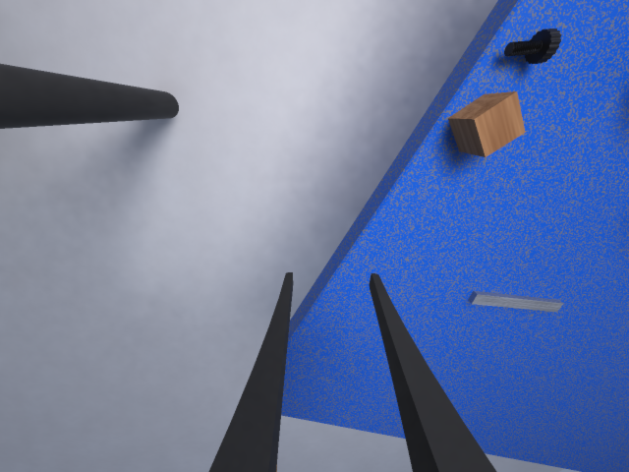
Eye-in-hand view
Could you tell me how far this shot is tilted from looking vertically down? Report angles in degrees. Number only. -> 27
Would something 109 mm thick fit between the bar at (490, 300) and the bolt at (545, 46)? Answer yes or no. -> yes
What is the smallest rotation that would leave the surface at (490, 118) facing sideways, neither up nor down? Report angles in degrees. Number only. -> 90
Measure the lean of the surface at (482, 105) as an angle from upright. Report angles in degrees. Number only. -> 0
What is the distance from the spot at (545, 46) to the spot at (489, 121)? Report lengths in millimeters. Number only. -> 59
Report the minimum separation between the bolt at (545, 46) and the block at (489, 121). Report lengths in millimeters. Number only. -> 22
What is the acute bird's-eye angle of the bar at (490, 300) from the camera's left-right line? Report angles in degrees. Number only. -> 12
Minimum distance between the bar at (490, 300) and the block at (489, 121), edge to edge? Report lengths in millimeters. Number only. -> 161
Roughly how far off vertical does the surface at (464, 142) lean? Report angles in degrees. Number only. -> 0
